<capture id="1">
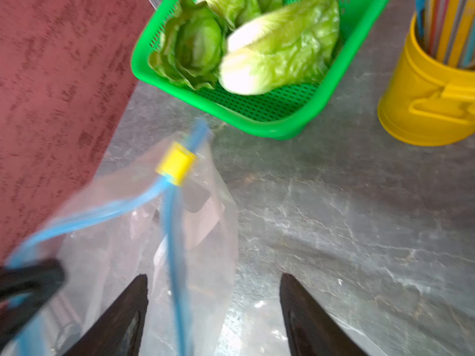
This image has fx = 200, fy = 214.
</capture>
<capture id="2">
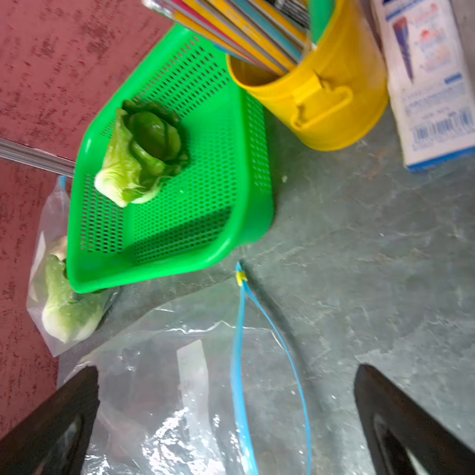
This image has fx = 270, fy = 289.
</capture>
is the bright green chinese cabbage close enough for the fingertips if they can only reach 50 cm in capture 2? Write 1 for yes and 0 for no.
1
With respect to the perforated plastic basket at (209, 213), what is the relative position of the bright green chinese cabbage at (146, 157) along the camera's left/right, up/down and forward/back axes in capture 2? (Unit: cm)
left by 8.2; up by 6.7; back by 1.5
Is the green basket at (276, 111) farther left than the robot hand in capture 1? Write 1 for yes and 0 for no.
0
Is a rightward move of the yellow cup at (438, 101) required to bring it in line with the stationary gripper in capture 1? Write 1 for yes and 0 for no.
0
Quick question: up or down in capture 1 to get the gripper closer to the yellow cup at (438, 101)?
up
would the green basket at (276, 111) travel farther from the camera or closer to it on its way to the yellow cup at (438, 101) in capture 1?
closer
